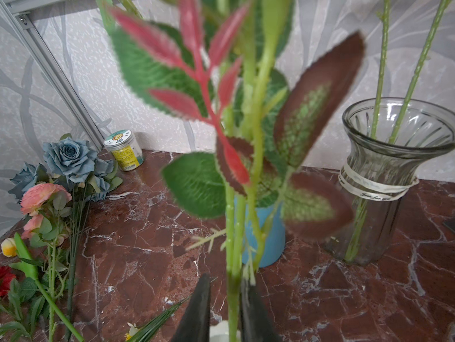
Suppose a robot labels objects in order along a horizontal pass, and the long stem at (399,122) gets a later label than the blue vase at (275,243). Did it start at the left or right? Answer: left
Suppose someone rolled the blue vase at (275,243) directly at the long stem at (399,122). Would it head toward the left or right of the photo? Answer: right
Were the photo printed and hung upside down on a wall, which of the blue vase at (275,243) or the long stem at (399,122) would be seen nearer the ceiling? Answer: the blue vase
